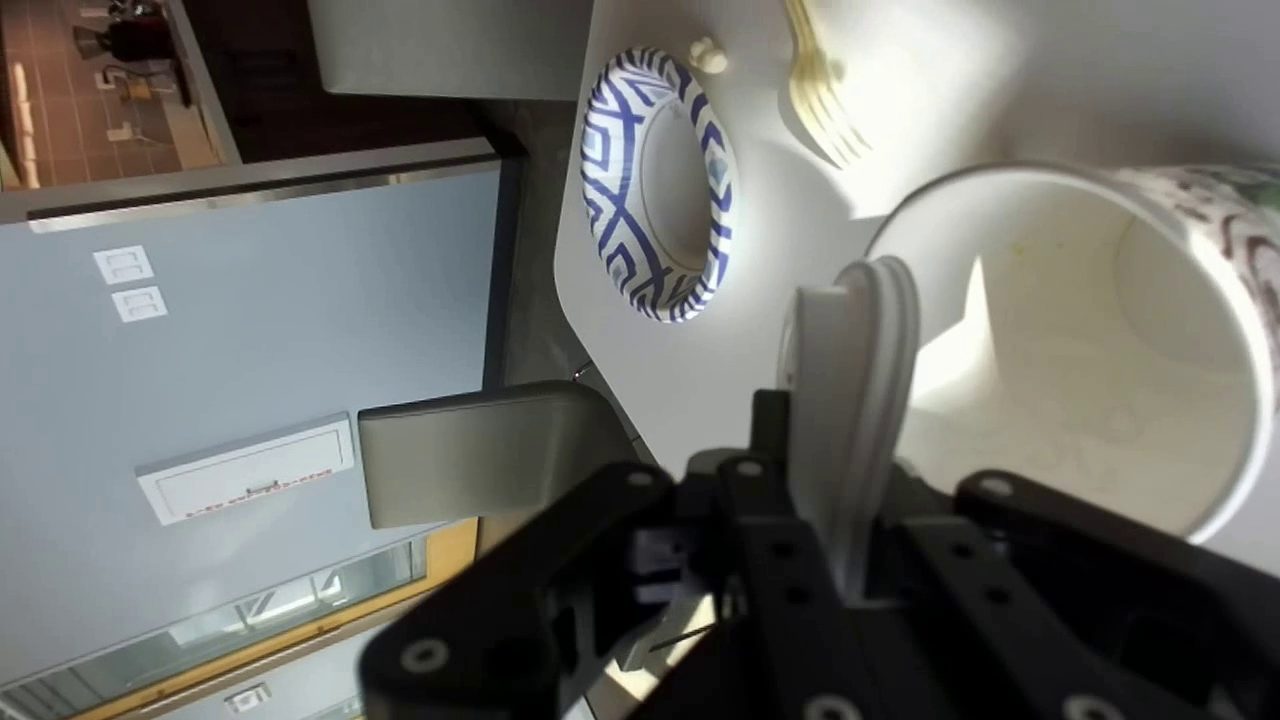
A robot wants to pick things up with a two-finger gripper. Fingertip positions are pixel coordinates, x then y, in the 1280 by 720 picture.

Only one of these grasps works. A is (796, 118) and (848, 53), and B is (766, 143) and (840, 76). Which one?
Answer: A

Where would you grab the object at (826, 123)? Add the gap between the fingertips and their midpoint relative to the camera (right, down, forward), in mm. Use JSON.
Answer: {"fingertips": [[788, 126], [871, 58]], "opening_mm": 57, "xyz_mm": [80, -119, 325]}

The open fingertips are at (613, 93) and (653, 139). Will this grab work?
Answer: Yes

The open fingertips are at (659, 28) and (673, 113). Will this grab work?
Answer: Yes

